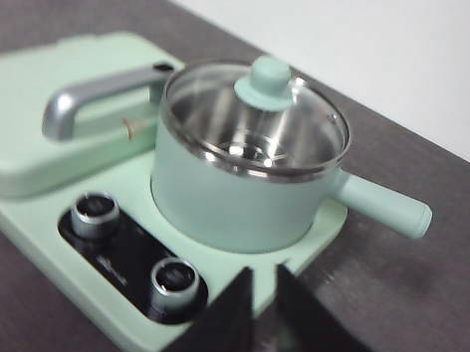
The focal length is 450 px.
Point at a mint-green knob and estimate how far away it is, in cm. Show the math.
Position in the image: (262, 89)
Endpoints: (252, 106), (287, 66)
Apparent size = sqrt((287 - 252)^2 + (106 - 66)^2) = 53 px
Physical size ≈ 4.0 cm
Distance from the camera = focal length * physical size / apparent size = 450 * 4.0 / 53 = 34.0 cm
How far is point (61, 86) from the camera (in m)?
0.42
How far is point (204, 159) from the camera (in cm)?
31.3
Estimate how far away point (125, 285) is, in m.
0.31
